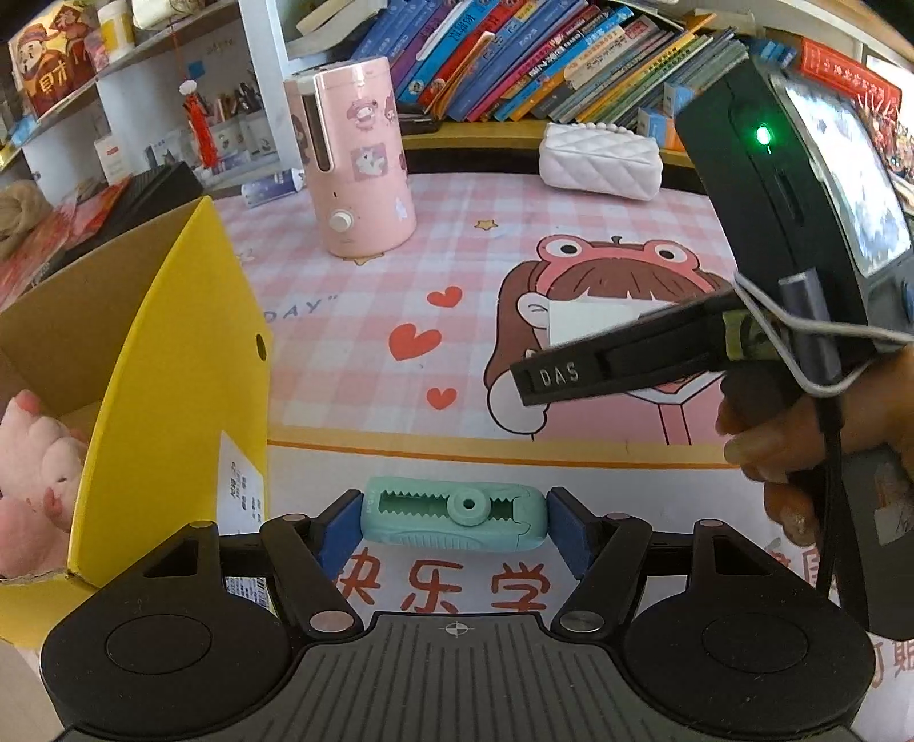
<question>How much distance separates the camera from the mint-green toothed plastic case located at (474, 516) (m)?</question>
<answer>0.126 metres or so.</answer>
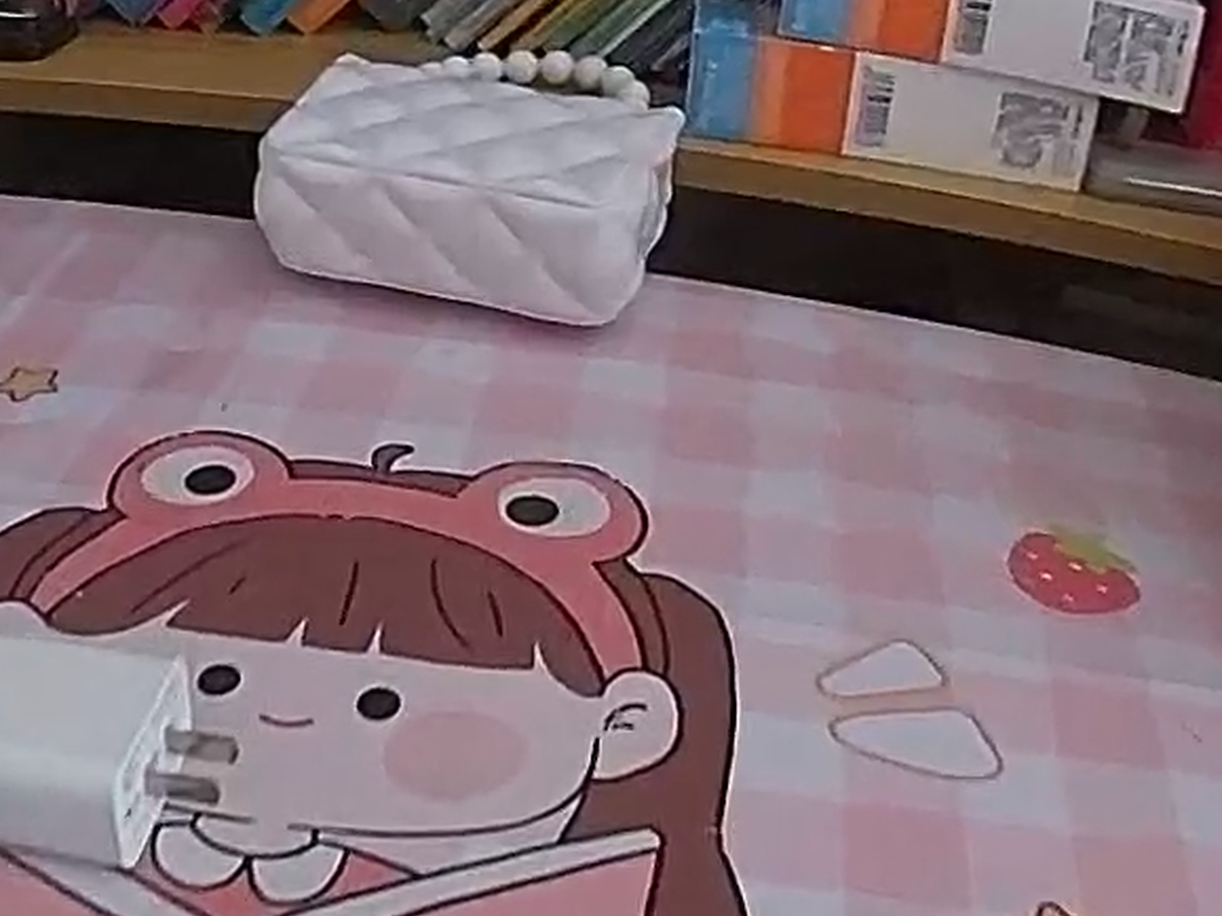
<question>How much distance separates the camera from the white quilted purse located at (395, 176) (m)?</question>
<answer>0.457 metres or so.</answer>
